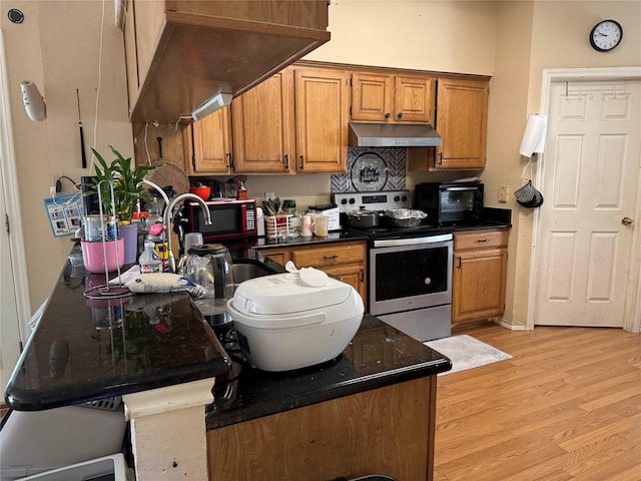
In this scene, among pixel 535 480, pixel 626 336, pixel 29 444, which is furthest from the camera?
pixel 626 336

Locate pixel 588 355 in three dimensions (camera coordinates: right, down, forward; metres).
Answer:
(2.03, 0.87, 3.31)

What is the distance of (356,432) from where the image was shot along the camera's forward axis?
3.41ft

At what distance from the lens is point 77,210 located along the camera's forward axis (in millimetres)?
2271

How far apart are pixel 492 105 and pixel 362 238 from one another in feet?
6.14

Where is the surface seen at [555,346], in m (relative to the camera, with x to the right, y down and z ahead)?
(1.88, 0.84, 3.48)

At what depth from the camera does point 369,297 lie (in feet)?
11.0

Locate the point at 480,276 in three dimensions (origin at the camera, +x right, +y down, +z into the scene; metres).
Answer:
(1.40, 0.31, 3.81)

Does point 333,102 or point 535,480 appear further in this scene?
point 333,102

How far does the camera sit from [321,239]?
3193mm

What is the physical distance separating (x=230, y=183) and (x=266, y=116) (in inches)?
22.8

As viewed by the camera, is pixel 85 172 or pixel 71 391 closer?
pixel 71 391

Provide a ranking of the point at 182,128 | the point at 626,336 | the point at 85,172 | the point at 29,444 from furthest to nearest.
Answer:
the point at 626,336, the point at 182,128, the point at 85,172, the point at 29,444

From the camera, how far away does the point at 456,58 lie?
12.6 ft

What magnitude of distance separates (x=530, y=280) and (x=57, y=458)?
369 cm

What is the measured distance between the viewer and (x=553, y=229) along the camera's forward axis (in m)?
3.80

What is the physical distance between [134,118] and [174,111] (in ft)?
1.34

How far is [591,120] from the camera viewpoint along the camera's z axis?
12.0 ft

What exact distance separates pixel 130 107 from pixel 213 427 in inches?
81.4

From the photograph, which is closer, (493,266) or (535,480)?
(535,480)

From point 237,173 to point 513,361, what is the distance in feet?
8.03

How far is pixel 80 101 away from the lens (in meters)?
2.40

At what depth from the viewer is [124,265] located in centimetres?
157
